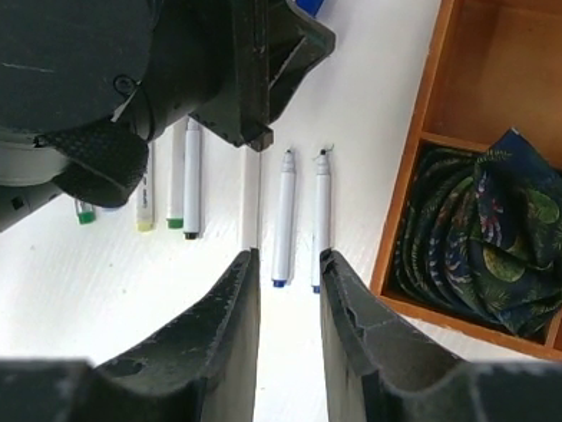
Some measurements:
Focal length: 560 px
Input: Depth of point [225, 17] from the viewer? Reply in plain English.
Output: 21.0cm, roughly.
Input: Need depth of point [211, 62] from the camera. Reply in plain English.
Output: It's 22.5cm away.
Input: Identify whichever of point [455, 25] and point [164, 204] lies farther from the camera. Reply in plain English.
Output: It would be point [164, 204].
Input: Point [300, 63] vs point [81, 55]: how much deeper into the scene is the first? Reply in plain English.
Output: 16.9cm farther.
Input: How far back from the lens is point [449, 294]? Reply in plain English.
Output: That's 26.7cm.
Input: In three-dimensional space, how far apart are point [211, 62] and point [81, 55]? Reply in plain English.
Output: Close to 10.2cm.
